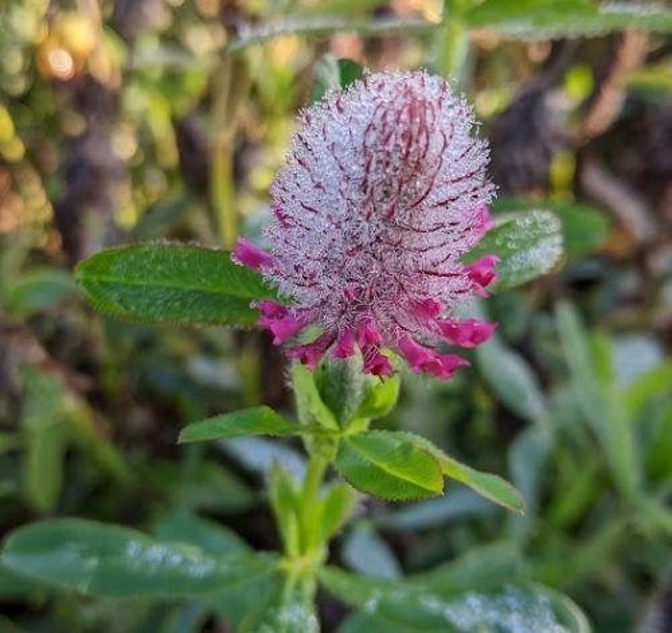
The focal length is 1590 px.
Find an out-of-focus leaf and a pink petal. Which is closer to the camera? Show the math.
Out-of-focus leaf: pixel (324, 28), depth ≈ 30.9 cm
Pink petal: pixel (429, 359), depth ≈ 23.4 cm
Compare the depths: 23.4 < 30.9
Closer: pink petal
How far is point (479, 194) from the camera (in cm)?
23.3
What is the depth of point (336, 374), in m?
0.244
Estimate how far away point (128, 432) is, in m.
0.401
